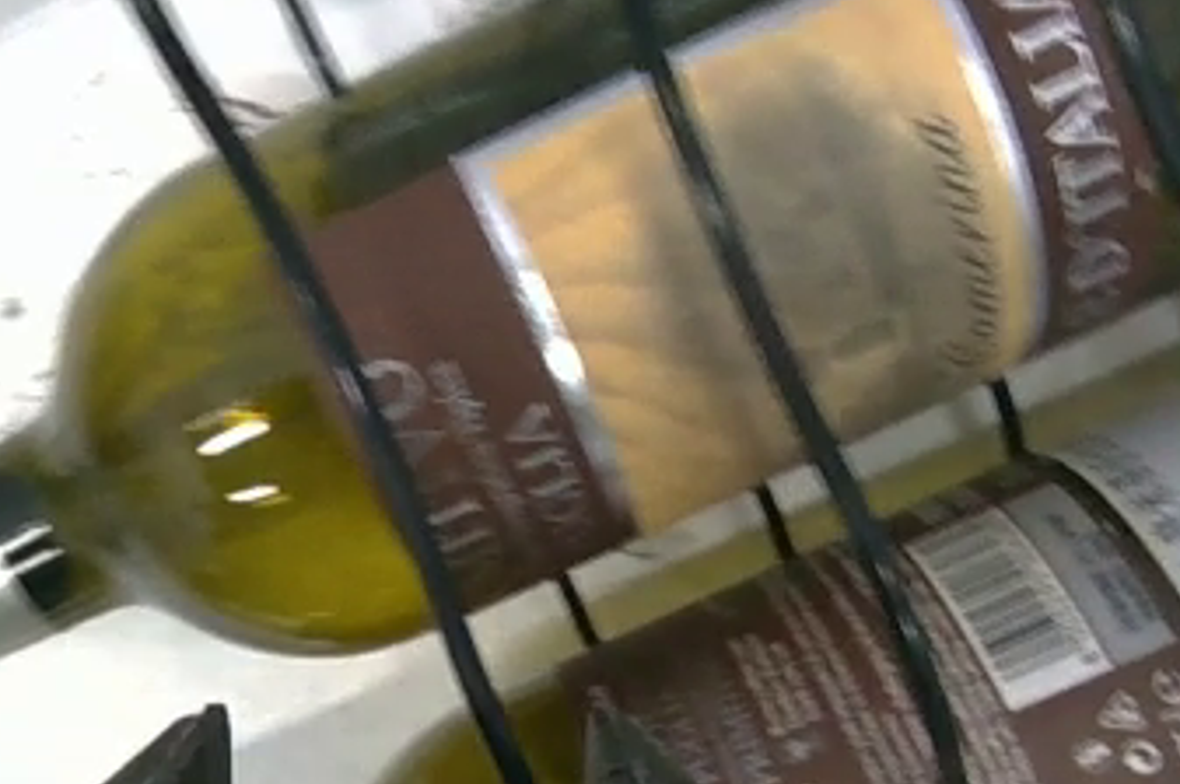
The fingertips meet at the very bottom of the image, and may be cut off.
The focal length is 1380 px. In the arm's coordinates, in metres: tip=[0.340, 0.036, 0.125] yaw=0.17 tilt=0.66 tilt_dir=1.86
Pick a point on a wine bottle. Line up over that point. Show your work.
Wine bottle: at (933, 148)
Going straight down, the gripper lands at: (446, 647)
Offset right in the image ≈ 0.058 m
Offset up in the image ≈ 0.063 m
Image right, in the arm's axes = (cos(yaw), sin(yaw)) = (cos(0.17), sin(0.17)) = (0.986, 0.169)
Image up, in the arm's axes = (-sin(yaw), cos(yaw)) = (-0.169, 0.986)
Move = offset right * image right + offset up * image up = 0.058 * (0.986, 0.169) + 0.063 * (-0.169, 0.986) = (0.047, 0.072) m
Target = tip + move = (0.340, 0.036) + (0.047, 0.072) = (0.387, 0.108) m
Length of the move = sqrt(0.047^2 + 0.072^2) = 0.086 m
Already lined up (within 0.02 m)? 0.086 >= 0.02, so no
